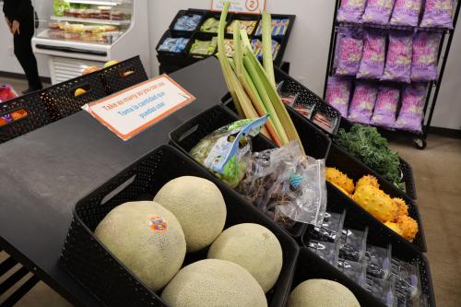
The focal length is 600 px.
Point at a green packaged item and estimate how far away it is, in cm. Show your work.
Pixel: (229, 149)
Endpoints: (209, 170), (265, 115)
Apparent size = √((265 - 209)² + (170 - 115)²) = 78 px
Physical size ≈ 16.6 cm
Depth = focal length · physical size / apparent size = 600 · 16.6 / 78 = 127.7 cm
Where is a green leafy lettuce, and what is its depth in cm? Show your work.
Pixel: (372, 151)
Endpoints: (341, 128), (402, 183)
Apparent size = √((402 - 341)² + (183 - 128)²) = 82 px
Physical size ≈ 25.0 cm
Depth = focal length · physical size / apparent size = 600 · 25.0 / 82 = 182.9 cm
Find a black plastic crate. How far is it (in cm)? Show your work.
Pixel: (212, 124)
Endpoints: (193, 118), (305, 226)
Apparent size = √((305 - 193)² + (226 - 118)²) = 156 px
Physical size ≈ 35.9 cm
Depth = focal length · physical size / apparent size = 600 · 35.9 / 156 = 138.1 cm
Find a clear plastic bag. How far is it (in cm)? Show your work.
Pixel: (287, 185)
Endpoints: (252, 163), (325, 209)
Apparent size = √((325 - 252)² + (209 - 163)²) = 86 px
Physical size ≈ 18.8 cm
Depth = focal length · physical size / apparent size = 600 · 18.8 / 86 = 131.2 cm
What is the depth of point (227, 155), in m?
1.216
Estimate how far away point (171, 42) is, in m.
3.807
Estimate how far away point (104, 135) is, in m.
1.312
